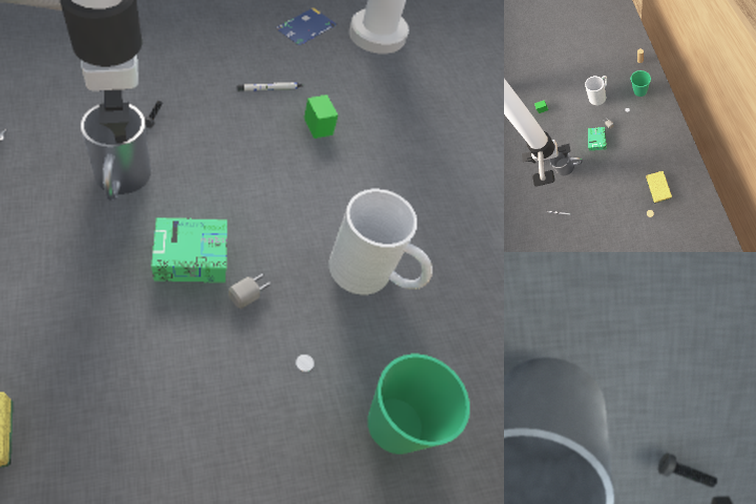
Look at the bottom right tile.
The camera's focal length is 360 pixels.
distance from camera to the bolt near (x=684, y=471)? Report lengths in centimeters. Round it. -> 23 centimeters.
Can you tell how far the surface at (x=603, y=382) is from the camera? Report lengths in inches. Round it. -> Somewhere near 8 inches.
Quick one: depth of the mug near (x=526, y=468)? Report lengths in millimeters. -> Looks like 209 millimeters.
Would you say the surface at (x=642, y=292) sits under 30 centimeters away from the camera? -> Yes.
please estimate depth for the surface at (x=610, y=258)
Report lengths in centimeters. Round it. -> Approximately 19 centimeters.
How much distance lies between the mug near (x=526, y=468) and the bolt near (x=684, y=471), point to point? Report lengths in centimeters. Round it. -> My estimate is 10 centimeters.
